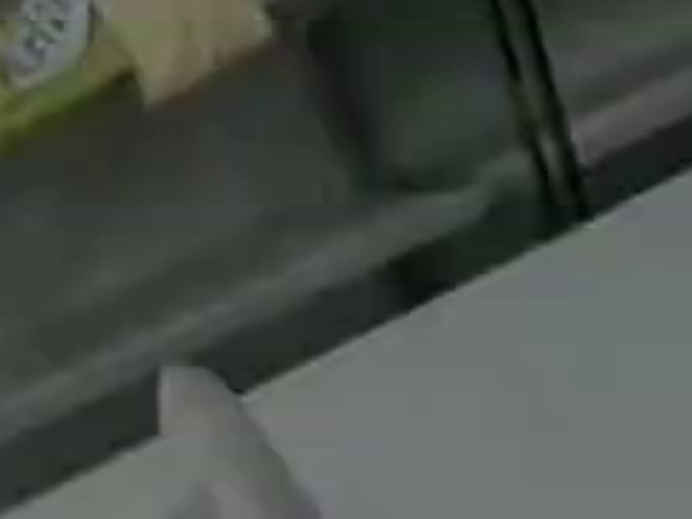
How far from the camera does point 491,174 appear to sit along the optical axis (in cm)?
134.9

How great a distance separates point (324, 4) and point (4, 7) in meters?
0.49

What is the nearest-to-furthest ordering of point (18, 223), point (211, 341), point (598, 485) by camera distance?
point (598, 485), point (211, 341), point (18, 223)

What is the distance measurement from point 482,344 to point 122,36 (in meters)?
0.70

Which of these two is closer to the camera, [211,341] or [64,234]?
[211,341]

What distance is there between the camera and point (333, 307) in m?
1.59

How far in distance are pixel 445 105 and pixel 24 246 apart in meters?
0.66

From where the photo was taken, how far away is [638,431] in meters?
0.41

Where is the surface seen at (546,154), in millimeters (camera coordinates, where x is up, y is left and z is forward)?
(129, -244, 1257)

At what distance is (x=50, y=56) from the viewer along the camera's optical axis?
1067 millimetres

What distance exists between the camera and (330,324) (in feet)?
5.23

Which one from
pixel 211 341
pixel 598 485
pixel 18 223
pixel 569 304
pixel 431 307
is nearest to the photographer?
pixel 598 485

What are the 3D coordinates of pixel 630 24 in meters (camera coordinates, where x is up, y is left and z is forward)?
(0.438, -0.522, 1.928)

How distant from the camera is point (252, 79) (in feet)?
5.16

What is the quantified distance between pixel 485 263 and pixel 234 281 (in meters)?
0.39

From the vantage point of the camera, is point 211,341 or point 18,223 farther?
point 18,223

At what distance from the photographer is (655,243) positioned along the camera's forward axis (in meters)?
0.65

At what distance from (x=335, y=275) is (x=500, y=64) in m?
0.33

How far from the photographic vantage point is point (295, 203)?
1615 millimetres

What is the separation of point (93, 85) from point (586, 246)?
24.40 inches

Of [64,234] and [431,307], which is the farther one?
[64,234]

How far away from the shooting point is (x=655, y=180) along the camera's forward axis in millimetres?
1945

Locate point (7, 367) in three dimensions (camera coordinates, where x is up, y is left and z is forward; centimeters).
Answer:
(-14.5, 45.8, 122.7)
